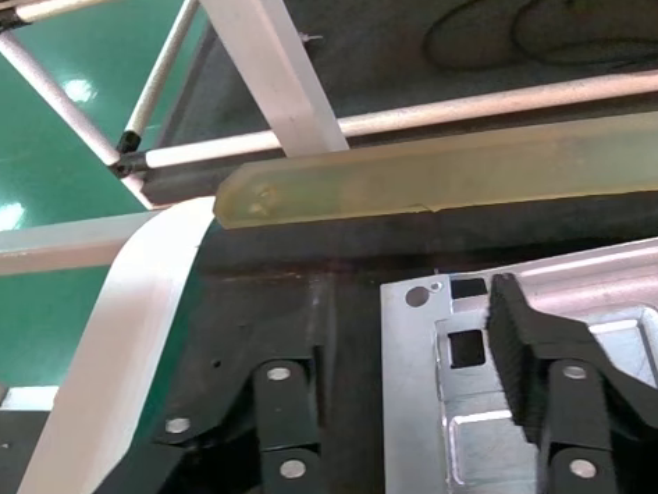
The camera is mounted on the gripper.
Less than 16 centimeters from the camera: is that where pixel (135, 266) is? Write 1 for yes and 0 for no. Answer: 0
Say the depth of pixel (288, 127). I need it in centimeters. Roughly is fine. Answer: 37
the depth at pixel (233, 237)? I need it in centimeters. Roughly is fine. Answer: 28
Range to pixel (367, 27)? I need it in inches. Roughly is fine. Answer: 44
